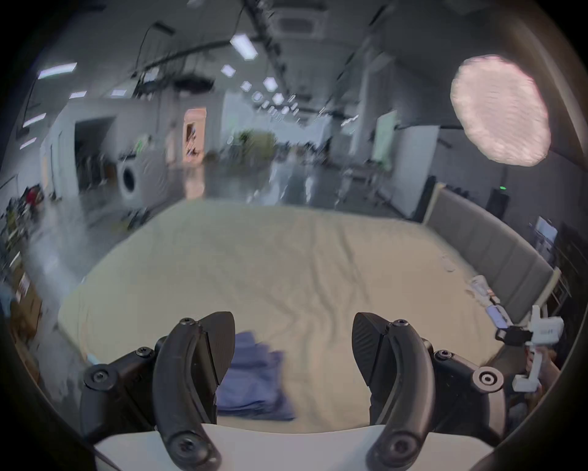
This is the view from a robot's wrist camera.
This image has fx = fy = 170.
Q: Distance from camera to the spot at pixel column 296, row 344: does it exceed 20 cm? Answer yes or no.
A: Yes.
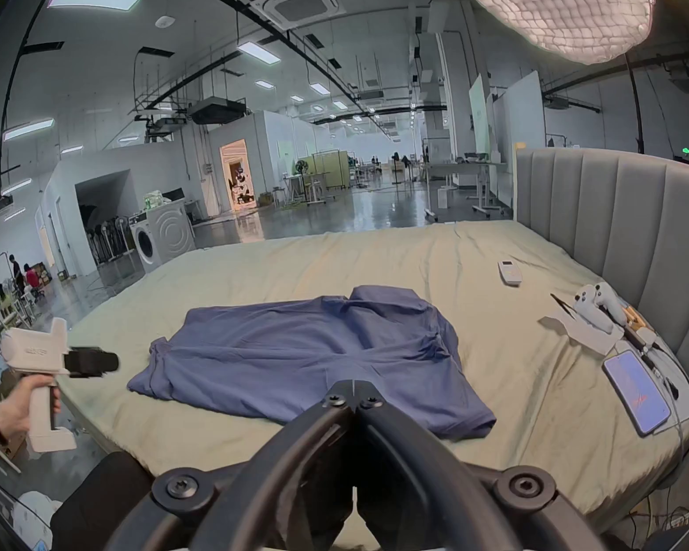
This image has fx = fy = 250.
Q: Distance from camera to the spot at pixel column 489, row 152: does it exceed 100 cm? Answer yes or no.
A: Yes.
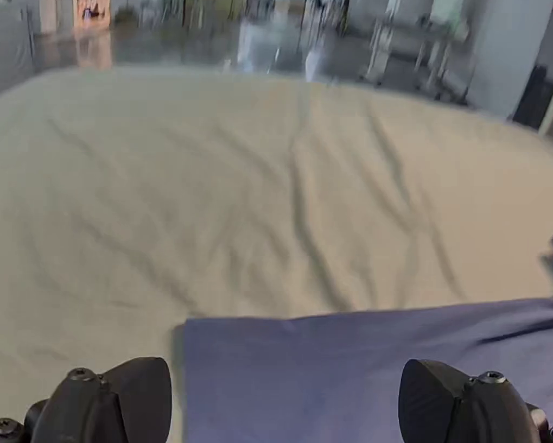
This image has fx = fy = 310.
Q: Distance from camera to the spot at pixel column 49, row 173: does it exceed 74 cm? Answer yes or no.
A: No.
